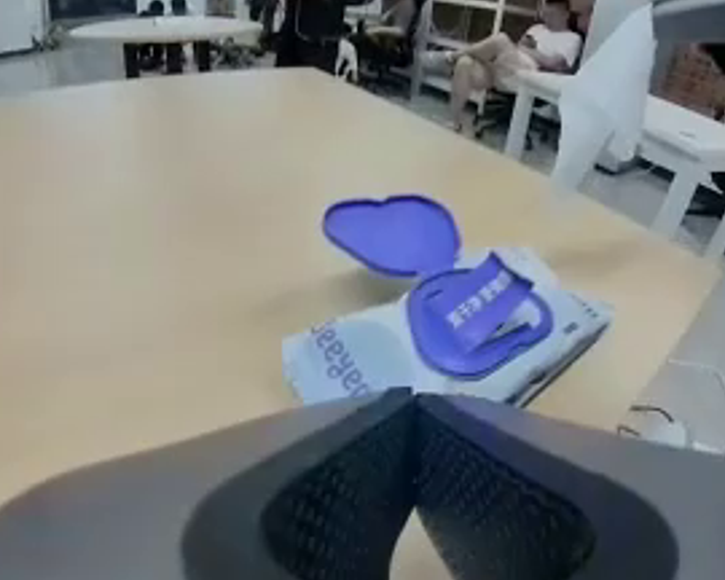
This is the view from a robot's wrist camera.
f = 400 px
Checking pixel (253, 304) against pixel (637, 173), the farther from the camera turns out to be pixel (637, 173).
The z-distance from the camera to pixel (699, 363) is 132.0 centimeters.
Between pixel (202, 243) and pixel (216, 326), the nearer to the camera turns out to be pixel (216, 326).
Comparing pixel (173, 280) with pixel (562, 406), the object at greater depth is pixel (173, 280).
